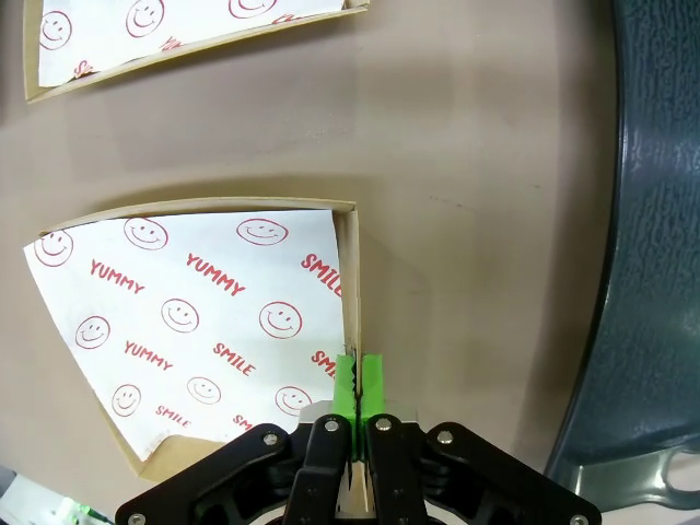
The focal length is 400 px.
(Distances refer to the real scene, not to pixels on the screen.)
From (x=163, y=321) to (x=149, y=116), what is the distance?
0.284 ft

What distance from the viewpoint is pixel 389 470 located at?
8.2 cm

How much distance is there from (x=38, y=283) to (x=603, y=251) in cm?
22.7

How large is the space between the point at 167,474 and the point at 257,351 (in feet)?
0.298

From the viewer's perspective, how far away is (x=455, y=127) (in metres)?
0.128

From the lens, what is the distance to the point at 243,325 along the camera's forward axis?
0.162 metres

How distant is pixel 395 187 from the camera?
0.455ft

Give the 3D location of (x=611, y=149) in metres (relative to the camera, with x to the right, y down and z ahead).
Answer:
(0.099, -0.046, 0.122)

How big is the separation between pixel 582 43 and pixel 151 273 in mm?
187

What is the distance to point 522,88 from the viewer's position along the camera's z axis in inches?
4.71

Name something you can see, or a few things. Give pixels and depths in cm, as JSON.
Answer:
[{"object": "empty box", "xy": [197, 317], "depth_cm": 15.9}]

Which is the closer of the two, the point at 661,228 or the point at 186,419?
the point at 661,228

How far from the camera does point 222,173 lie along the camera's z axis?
0.143 metres

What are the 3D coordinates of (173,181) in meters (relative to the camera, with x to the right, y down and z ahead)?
(-0.072, -0.037, 0.146)

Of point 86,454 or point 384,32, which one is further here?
point 86,454

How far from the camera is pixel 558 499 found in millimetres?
68

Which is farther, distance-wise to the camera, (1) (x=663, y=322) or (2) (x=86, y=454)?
(2) (x=86, y=454)

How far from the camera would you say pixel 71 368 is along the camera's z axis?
195 millimetres
